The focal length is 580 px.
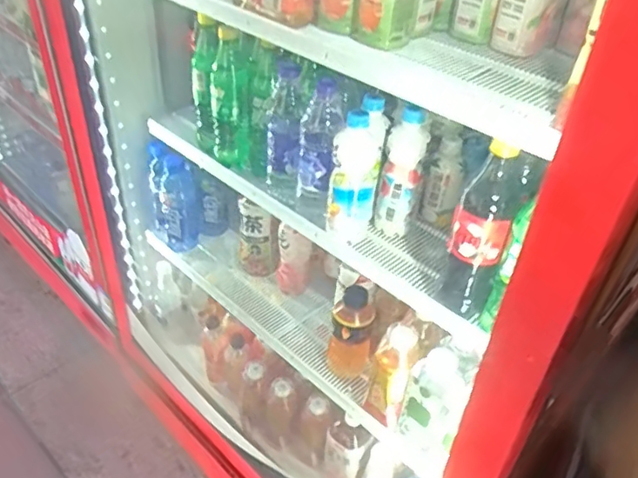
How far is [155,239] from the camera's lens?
1305 mm

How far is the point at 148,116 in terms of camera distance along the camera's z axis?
1206 millimetres

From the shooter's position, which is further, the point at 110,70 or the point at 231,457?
the point at 231,457

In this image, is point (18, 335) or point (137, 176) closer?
point (137, 176)

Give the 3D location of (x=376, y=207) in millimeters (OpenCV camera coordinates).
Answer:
(87, -48, 876)

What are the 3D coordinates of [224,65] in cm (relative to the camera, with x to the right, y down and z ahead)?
(-15.0, -27.5, 91.6)

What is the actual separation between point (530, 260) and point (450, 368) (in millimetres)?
407

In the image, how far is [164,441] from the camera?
5.023ft

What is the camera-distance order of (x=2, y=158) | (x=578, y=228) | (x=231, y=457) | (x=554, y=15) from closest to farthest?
(x=578, y=228) → (x=554, y=15) → (x=231, y=457) → (x=2, y=158)

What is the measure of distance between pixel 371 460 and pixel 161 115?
812 millimetres

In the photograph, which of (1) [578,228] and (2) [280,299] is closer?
(1) [578,228]

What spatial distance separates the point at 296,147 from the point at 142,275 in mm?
665

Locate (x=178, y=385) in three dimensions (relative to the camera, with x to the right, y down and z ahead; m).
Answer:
(-0.365, 0.382, 1.508)

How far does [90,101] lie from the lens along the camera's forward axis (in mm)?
1083

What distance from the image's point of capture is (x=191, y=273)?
4.370 ft

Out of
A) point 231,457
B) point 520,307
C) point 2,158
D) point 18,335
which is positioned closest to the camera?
point 520,307

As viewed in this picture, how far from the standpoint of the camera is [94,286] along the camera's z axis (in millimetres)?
1604

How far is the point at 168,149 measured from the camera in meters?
1.20

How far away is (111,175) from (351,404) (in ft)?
2.23

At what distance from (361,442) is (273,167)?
1.806 ft

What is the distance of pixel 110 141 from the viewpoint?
1155 mm

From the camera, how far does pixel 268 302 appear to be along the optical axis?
4.286 feet

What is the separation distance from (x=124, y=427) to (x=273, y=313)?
0.60 metres
